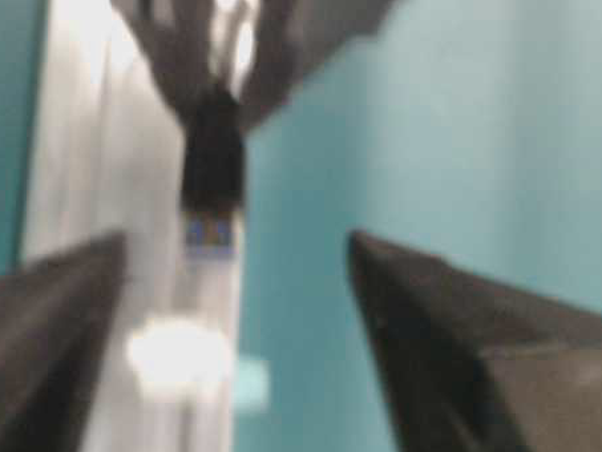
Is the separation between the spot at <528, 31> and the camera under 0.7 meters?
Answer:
Yes.
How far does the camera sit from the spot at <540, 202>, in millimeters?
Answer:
279 millimeters.
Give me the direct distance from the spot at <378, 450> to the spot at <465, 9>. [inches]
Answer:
5.9 inches.
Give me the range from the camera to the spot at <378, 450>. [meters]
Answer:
0.255 meters.
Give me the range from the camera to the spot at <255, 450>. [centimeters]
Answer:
25.0 centimeters.
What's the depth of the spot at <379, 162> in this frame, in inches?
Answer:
10.8 inches.
